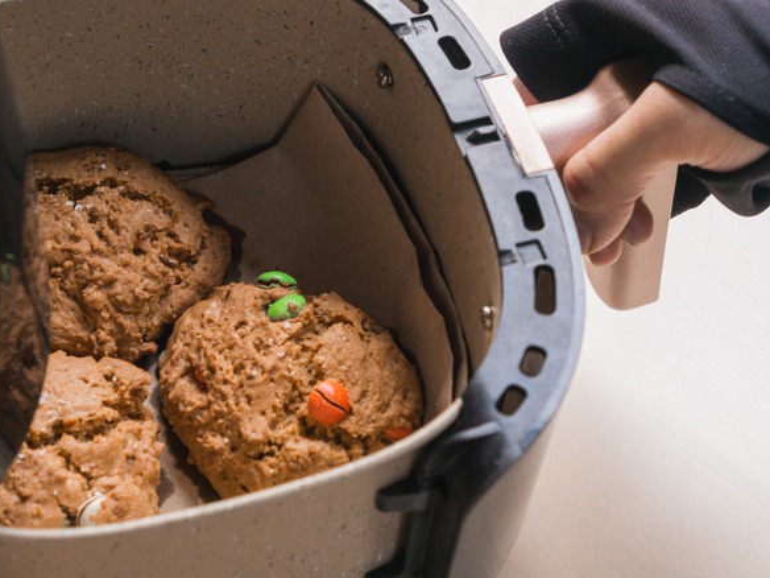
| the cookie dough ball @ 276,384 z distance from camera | 23.7in |
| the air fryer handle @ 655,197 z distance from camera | 25.6in |
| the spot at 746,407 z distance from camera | 28.0in |
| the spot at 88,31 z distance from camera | 25.3in |
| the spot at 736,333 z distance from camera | 29.1in |
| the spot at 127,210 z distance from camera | 25.7in |
